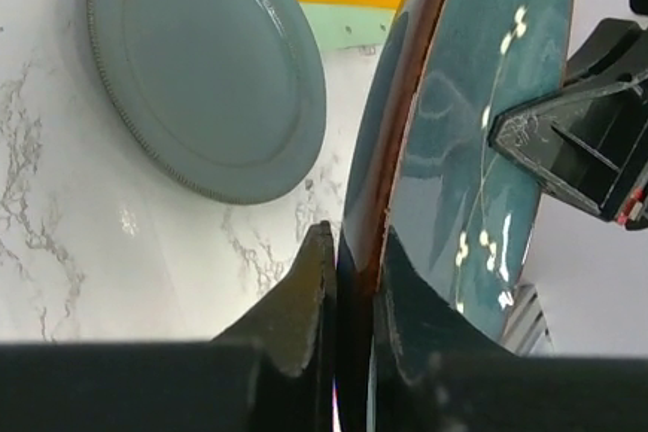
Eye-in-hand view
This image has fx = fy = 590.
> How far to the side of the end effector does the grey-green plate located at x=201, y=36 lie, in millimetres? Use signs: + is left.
117
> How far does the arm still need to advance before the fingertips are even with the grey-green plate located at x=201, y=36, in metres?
0.263
